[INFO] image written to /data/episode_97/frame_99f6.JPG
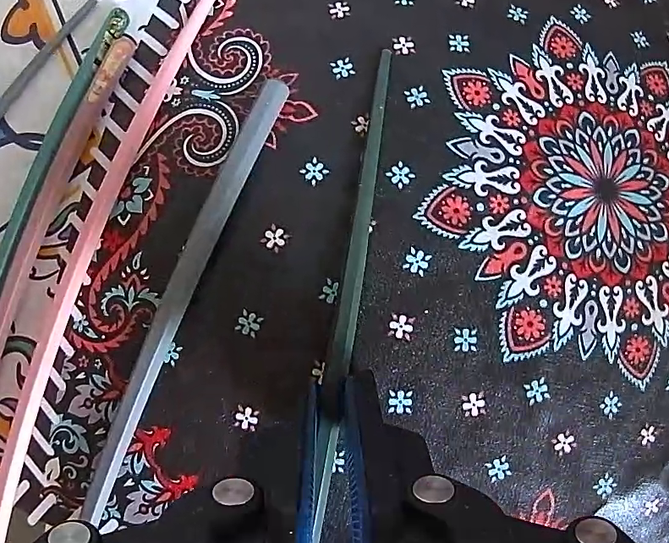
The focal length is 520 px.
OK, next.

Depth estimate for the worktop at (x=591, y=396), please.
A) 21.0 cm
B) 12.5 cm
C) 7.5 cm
B)
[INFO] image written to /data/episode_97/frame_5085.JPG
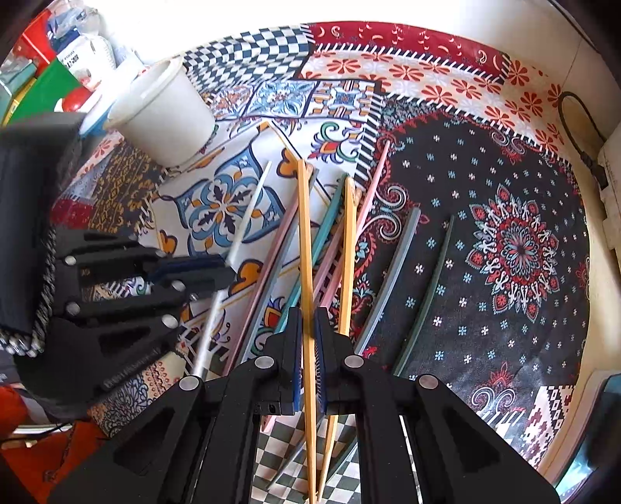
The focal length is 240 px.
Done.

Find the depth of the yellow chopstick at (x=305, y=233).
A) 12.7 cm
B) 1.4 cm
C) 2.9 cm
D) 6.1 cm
A)
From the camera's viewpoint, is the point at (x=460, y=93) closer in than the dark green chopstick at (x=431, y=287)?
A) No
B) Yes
A)
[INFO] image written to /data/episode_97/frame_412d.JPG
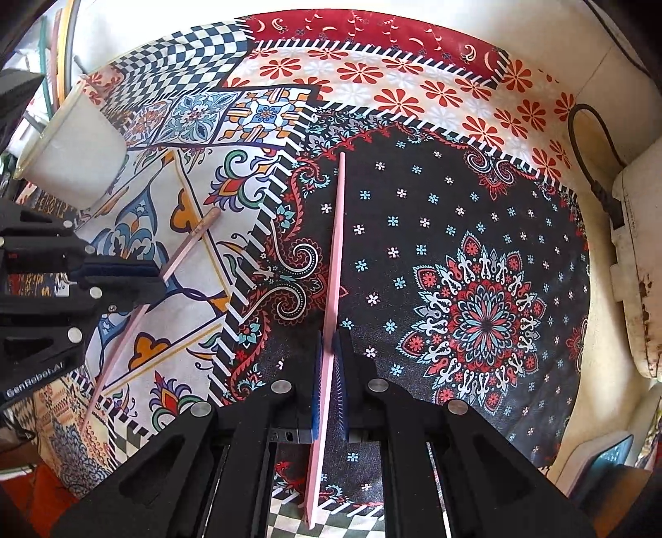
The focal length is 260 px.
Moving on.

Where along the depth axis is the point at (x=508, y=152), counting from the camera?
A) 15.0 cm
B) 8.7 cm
A)
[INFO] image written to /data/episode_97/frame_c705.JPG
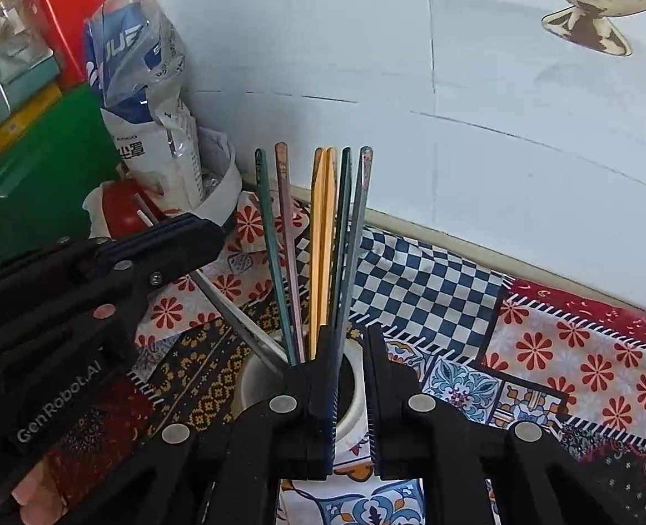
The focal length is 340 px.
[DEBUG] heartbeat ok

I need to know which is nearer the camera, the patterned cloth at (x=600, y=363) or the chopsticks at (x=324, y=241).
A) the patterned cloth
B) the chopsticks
B)
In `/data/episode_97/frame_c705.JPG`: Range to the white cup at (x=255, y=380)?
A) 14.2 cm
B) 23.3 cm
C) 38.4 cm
B)
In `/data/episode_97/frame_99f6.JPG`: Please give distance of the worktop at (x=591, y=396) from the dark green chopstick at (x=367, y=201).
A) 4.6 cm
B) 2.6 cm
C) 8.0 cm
C)
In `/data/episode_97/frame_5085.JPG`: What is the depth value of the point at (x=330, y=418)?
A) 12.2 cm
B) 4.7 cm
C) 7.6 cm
A)
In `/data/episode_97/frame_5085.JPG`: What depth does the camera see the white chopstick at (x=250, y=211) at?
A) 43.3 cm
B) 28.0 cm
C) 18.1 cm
C)
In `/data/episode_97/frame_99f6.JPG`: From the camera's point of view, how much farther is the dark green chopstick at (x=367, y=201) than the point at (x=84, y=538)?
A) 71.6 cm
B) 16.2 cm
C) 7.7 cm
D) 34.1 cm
C)
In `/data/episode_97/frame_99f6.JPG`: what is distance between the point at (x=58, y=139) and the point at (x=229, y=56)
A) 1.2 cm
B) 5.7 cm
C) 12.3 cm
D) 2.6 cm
B)
